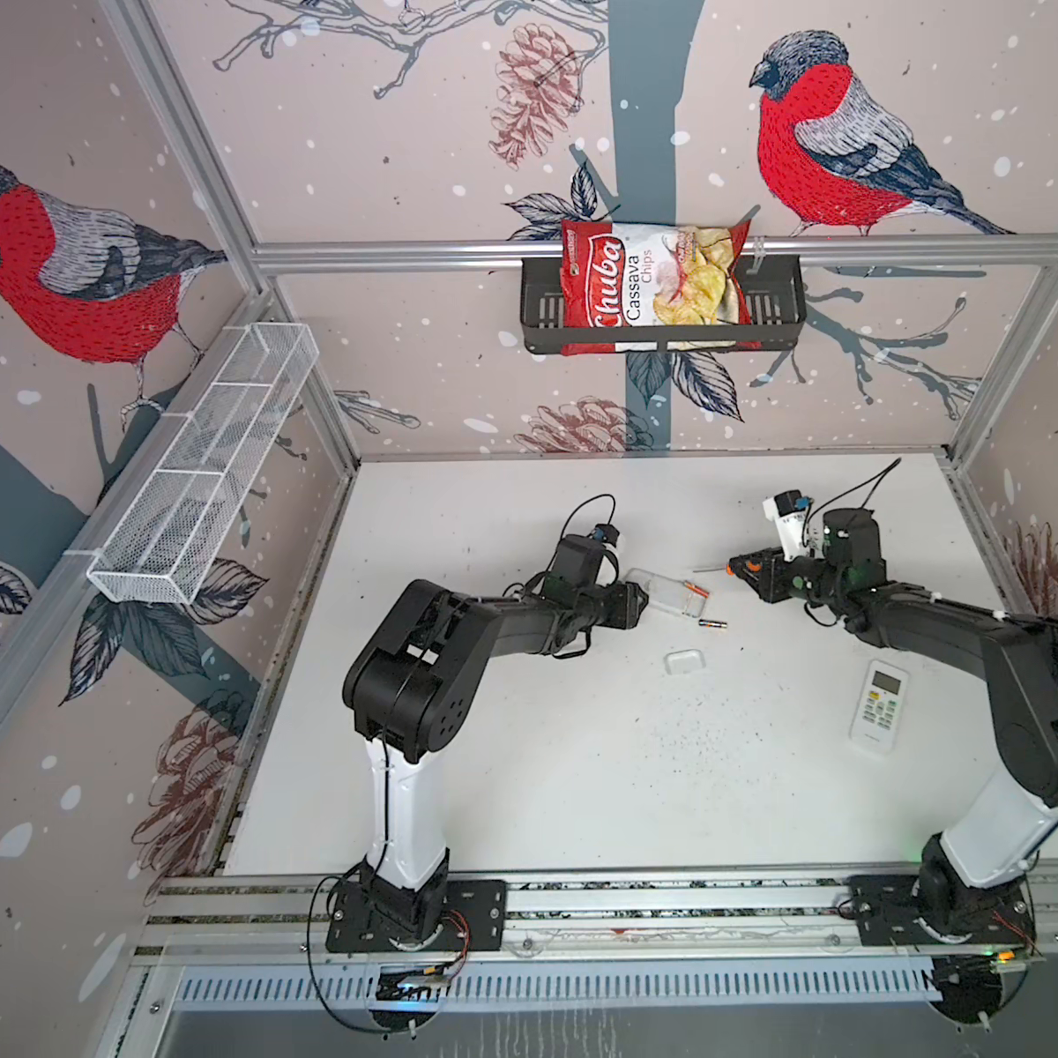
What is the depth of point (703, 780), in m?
0.848
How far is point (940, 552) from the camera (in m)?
1.090
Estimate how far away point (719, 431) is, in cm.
124.7
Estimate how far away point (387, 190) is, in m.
0.902
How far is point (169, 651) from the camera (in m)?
0.803
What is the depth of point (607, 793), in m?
0.835
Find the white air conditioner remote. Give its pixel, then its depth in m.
(878, 710), 0.894 m
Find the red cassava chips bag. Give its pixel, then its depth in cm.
(613, 276), 88.4 cm
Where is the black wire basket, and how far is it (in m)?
(778, 293), 0.961 m
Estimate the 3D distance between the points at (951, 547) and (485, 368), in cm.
86.9
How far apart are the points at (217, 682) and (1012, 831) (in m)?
0.964
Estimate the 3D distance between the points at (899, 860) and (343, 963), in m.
0.664
